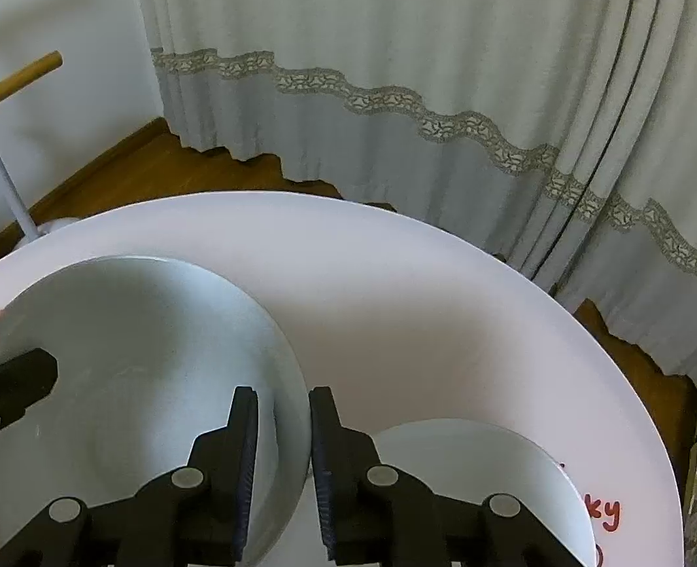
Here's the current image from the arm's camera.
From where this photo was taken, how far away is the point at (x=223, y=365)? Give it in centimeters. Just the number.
13.3

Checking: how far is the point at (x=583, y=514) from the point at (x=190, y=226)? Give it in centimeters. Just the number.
24.2

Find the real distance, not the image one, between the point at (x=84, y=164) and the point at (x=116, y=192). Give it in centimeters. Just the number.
19.5

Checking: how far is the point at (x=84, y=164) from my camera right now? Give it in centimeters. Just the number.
121.6

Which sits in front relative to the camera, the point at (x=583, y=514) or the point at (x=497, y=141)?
point at (x=583, y=514)

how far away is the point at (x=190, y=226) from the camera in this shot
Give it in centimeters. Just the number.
22.9

